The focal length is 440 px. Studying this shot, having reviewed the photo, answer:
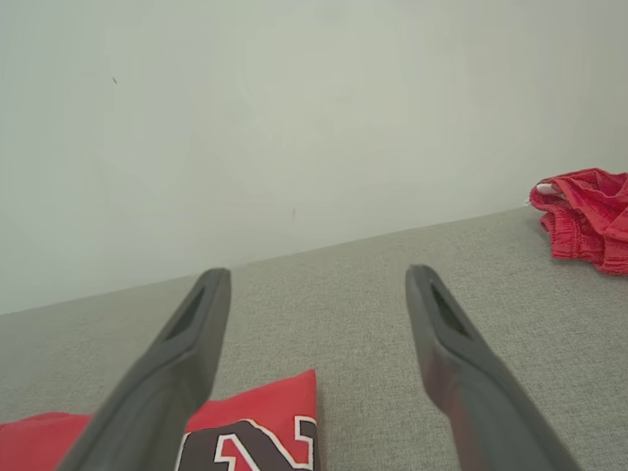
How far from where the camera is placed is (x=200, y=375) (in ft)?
0.28

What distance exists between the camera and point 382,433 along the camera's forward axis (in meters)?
0.23

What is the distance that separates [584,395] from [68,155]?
28.21 inches

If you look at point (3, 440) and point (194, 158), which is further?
point (194, 158)

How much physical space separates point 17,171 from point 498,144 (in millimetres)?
719

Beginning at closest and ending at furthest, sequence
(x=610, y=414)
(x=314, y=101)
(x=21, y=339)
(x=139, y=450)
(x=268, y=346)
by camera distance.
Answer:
(x=139, y=450) → (x=610, y=414) → (x=268, y=346) → (x=21, y=339) → (x=314, y=101)

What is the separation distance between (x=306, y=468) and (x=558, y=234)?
25.6cm

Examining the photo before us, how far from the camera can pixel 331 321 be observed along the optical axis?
34.0cm

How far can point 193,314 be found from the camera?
93mm

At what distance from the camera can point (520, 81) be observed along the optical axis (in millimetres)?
570

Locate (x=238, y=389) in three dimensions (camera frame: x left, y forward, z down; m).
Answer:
(0.051, 0.290, 0.104)

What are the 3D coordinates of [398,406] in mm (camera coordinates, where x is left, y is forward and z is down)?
(-48, 244, 99)

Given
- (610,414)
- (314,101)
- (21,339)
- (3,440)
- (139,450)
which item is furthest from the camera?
(314,101)

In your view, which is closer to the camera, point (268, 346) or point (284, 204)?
point (268, 346)

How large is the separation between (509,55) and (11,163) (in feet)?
2.42

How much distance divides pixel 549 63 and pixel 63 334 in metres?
0.65

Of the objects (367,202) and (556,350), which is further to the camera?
(367,202)

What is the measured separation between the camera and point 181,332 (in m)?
0.09

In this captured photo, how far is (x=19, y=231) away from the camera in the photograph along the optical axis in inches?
28.86

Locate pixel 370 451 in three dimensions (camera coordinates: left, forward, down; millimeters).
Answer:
(-30, 222, 115)

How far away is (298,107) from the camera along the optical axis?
0.61 m

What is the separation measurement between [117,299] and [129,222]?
21.9cm

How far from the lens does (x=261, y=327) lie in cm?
35.9
